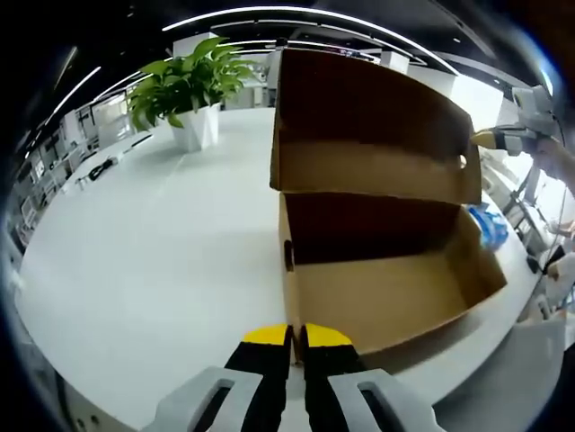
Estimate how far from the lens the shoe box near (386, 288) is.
~21.1 cm
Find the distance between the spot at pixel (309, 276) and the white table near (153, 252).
~23.7 cm
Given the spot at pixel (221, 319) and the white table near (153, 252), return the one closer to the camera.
The spot at pixel (221, 319)
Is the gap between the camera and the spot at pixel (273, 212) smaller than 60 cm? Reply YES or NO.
YES
